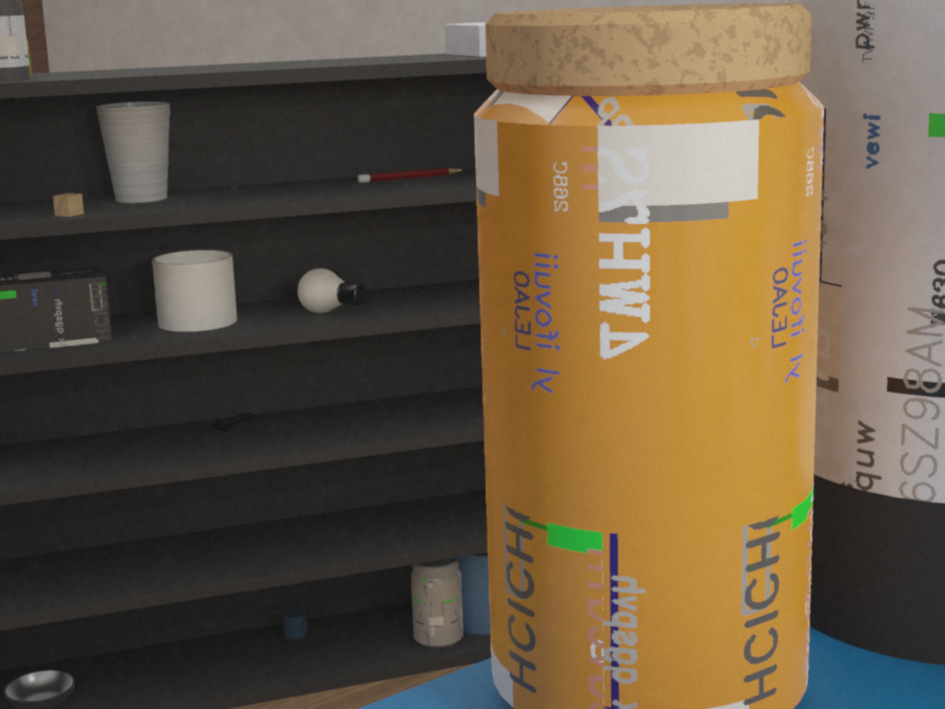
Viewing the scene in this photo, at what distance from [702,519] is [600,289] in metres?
0.050

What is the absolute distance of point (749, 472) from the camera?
28.3cm

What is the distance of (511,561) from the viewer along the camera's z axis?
0.990ft

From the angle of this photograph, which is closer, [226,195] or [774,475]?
[774,475]

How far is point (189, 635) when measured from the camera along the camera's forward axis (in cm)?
186.6

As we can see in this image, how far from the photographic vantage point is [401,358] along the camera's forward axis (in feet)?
6.148

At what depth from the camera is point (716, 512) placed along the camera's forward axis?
28.2cm

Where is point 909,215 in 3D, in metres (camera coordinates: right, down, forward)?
(0.095, -0.030, 0.315)

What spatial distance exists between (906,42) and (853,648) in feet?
0.467

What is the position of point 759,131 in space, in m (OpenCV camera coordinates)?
(0.053, -0.041, 0.267)

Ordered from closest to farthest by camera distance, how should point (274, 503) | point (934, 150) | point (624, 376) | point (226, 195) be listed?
point (624, 376), point (934, 150), point (226, 195), point (274, 503)

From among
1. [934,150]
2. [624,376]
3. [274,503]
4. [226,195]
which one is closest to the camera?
[624,376]

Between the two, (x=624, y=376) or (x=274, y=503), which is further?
(x=274, y=503)

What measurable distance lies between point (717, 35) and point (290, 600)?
5.598 feet

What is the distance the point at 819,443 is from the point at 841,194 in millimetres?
60

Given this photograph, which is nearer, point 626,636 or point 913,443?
point 626,636

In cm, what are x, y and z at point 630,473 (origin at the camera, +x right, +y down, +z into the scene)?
(3.1, 2.3, 27.9)

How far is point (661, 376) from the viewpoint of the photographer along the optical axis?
0.898 ft

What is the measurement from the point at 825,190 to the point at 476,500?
1602 mm

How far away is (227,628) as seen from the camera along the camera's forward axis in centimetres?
188.1

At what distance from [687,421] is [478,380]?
1640mm

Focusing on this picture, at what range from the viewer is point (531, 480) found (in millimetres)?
291

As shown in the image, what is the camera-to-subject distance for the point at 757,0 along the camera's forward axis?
10.730 feet
